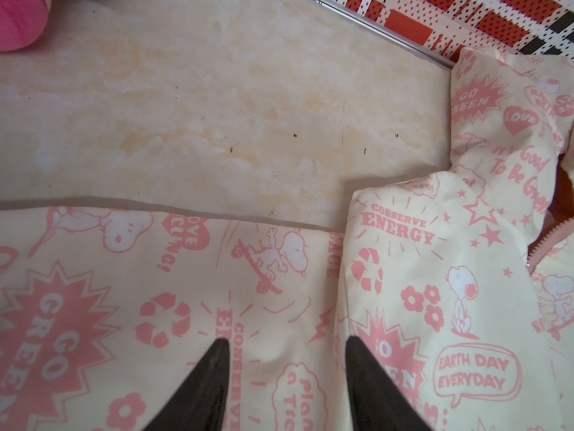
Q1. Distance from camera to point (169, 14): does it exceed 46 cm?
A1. nope

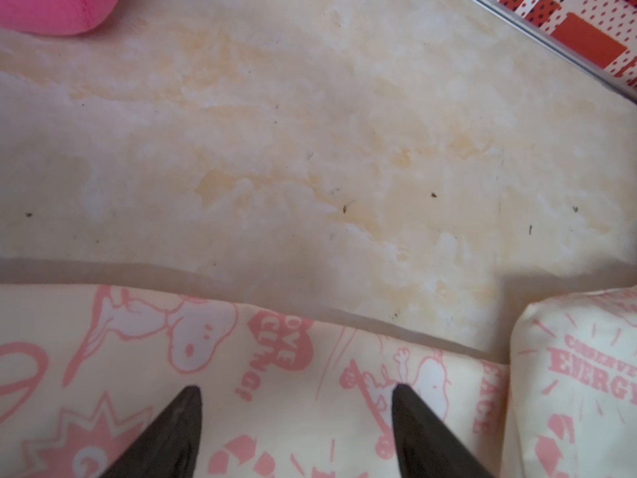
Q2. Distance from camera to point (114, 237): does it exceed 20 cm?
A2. nope

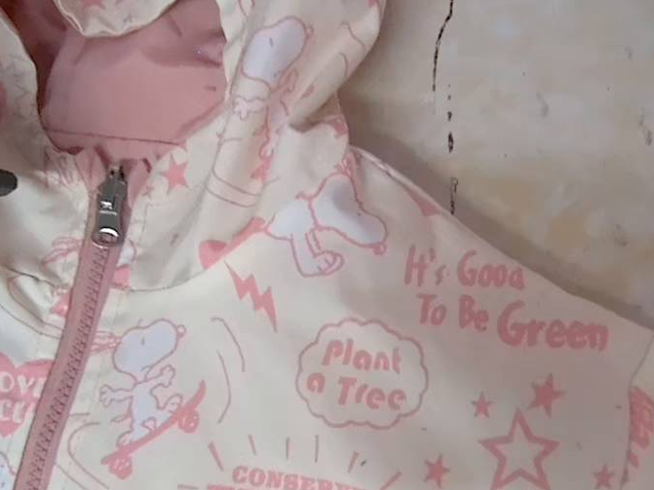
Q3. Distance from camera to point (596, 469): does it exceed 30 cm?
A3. nope

